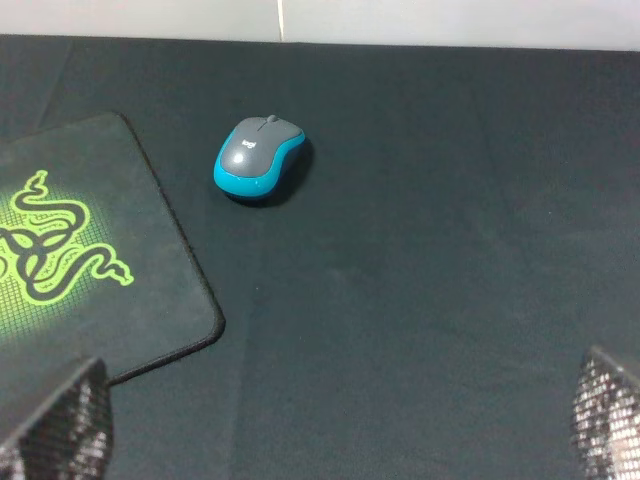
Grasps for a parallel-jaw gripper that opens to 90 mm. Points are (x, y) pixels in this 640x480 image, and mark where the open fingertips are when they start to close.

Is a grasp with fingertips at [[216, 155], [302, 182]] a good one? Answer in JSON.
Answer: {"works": true}

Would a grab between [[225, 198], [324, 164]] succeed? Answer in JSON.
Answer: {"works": false, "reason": "slips"}

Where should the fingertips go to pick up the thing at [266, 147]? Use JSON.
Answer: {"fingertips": [[210, 168], [310, 164]]}

